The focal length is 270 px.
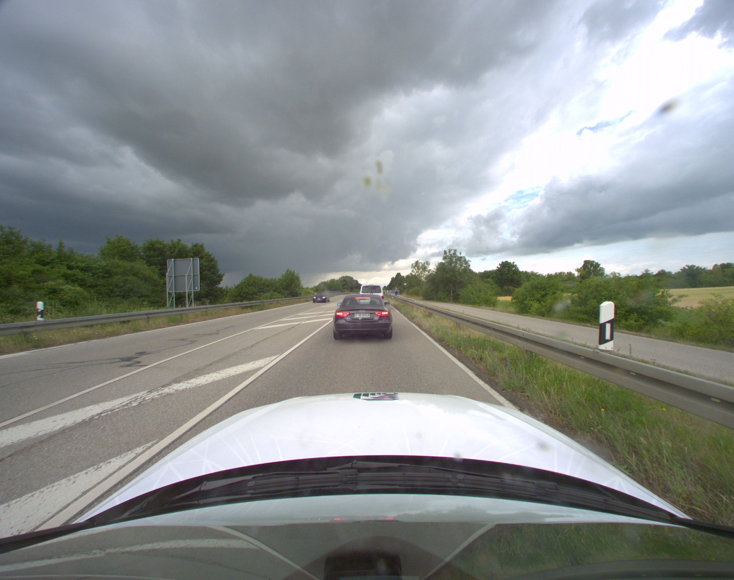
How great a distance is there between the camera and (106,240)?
26.8 metres

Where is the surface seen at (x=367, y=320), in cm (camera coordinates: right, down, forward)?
(-12, 90, 776)

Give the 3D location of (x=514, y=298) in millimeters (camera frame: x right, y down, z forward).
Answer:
(9602, 633, 18460)

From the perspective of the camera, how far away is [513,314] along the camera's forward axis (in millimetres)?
15886

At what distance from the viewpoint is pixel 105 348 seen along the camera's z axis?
7653 mm

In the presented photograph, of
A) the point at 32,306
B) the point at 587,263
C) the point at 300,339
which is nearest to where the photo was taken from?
the point at 300,339

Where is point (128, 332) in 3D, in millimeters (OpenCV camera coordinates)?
(-9238, 1667, 10435)

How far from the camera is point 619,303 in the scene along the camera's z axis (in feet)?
35.3

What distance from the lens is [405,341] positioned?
8015 mm

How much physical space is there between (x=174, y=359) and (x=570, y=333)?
37.7 ft

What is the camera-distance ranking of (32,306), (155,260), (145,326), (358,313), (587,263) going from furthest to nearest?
1. (587,263)
2. (155,260)
3. (32,306)
4. (145,326)
5. (358,313)

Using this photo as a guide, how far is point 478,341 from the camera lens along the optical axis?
20.3 feet

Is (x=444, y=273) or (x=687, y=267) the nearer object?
(x=444, y=273)

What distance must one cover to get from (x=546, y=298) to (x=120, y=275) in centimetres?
3202

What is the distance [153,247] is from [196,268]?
20.0 m

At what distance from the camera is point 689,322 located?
25.2ft

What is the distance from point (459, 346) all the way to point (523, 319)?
8.11m

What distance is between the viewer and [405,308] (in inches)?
729

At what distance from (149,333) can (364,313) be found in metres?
8.63

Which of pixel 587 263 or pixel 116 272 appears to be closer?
pixel 116 272

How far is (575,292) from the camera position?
12.9 metres

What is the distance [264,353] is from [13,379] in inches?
166

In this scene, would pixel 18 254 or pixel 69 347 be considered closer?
pixel 69 347
